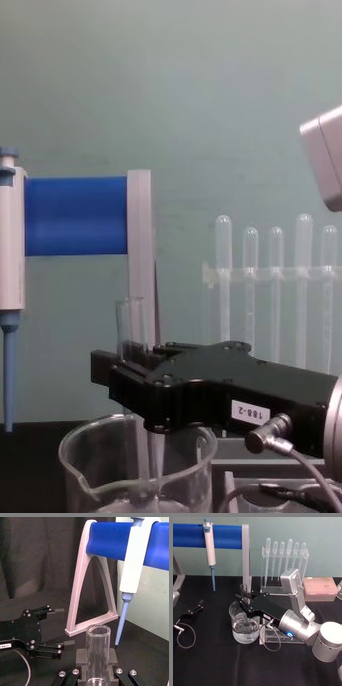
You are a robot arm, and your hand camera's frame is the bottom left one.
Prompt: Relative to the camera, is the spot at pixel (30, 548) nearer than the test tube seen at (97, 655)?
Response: no

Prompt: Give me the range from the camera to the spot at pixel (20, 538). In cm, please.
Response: 68.5 centimetres

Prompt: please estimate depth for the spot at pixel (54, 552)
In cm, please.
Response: 77.0 centimetres

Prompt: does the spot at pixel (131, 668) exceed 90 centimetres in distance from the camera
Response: no

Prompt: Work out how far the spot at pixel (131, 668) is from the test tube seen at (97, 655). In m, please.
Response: 0.297 metres

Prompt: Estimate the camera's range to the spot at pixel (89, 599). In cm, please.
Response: 94.5 centimetres

